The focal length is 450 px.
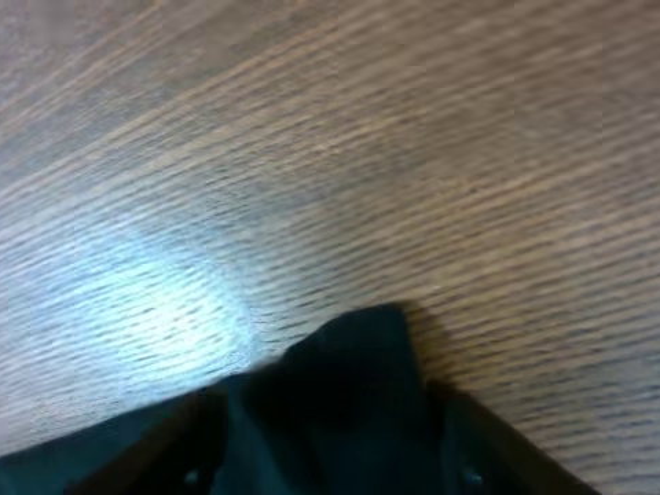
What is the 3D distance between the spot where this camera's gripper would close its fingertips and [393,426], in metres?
0.014

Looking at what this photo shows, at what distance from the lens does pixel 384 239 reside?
10.2cm

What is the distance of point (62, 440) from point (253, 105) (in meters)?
0.117

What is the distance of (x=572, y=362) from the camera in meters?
0.090

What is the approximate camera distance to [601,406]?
0.089 metres

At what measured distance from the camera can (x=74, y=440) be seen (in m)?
0.135

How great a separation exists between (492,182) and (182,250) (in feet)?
0.264

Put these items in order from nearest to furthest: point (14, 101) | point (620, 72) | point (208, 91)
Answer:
point (620, 72) → point (208, 91) → point (14, 101)

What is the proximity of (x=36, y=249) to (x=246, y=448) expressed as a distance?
9.1 cm

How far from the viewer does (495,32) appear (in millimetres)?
93

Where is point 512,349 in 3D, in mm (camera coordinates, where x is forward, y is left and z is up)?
(94, -39, -22)

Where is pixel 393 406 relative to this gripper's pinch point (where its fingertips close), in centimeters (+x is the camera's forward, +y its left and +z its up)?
(0.3, -1.3, 0.0)

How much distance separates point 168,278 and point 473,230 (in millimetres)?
81

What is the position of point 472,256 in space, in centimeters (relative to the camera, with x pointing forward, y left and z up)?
(9.6, -3.1, -0.2)

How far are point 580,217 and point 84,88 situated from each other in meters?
0.136

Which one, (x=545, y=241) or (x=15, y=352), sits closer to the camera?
(x=545, y=241)

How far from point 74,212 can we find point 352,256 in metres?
0.087

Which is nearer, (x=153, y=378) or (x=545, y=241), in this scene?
(x=545, y=241)

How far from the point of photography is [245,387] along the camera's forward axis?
0.112m

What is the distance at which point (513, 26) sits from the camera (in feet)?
0.301

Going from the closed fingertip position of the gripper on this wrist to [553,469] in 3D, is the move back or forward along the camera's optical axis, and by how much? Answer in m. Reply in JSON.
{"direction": "back", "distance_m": 0.035}

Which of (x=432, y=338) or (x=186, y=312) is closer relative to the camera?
(x=432, y=338)

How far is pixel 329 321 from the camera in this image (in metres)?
0.107

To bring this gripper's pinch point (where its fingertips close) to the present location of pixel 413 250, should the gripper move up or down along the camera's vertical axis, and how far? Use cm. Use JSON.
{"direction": "up", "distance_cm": 3.4}

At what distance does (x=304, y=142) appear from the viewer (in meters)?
0.108

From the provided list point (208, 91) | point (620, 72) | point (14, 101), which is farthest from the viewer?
point (14, 101)

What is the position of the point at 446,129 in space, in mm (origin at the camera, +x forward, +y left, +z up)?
(97, -25, 26)
